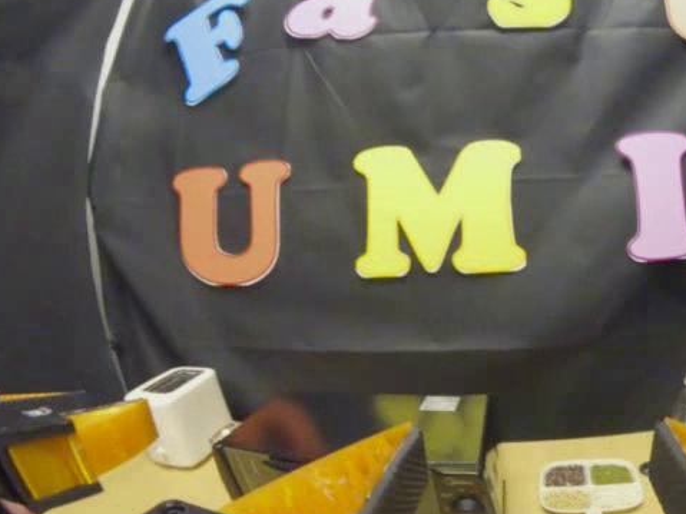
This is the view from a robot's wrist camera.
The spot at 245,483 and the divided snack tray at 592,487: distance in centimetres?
50.9 centimeters
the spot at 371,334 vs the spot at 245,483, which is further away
the spot at 371,334
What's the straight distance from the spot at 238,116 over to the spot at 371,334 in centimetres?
63.9 centimeters
